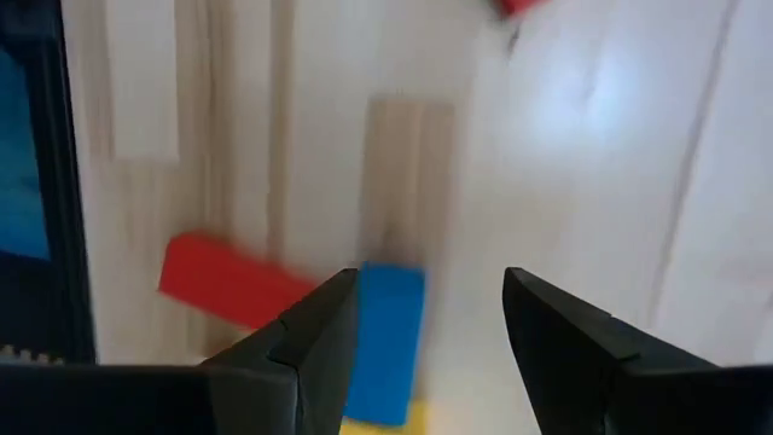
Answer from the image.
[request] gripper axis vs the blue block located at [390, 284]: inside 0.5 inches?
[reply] no
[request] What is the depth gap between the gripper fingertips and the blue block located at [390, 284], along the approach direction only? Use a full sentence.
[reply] The fingertips would come level with the blue block located at [390, 284] after a forward move of 5 centimetres.
